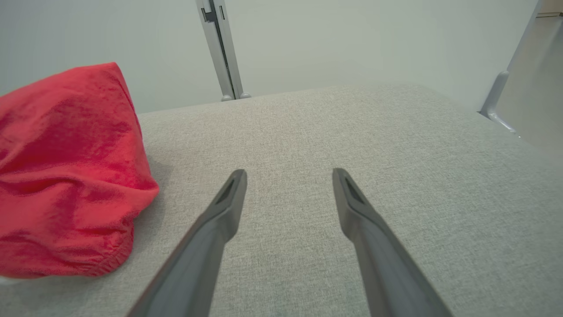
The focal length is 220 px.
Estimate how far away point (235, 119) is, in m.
0.349
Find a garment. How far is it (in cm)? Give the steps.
Position in the image: (79, 186)
Opposite edges: (79, 67), (79, 274)
Span in pixels = 274 - 67 = 207 px
True span ≈ 16.7 cm
Depth = focal length × true span / span in pixels = 220 × 16.7 / 207 = 17.7 cm
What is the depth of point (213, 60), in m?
0.710
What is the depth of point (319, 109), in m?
0.353
